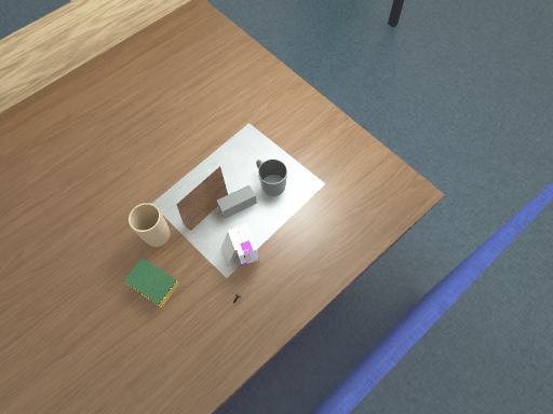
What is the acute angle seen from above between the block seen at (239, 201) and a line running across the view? ~28°
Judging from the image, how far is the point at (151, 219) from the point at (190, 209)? ~5.1 inches
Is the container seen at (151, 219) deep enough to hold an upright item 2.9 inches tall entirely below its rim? yes
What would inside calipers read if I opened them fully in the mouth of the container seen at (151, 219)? ~2.7 inches
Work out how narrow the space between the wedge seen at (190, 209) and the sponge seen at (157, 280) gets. ~5.0 inches
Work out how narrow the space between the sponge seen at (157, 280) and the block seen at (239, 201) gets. ~8.0 inches
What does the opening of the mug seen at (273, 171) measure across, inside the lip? ~2.9 inches
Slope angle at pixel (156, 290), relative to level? ~0°
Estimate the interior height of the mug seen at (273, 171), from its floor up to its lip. ~2.8 inches
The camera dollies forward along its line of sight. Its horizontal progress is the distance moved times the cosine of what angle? ~64°
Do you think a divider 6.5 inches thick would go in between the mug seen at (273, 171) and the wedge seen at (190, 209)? no
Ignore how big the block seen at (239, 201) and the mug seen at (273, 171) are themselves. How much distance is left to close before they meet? ~1.1 inches
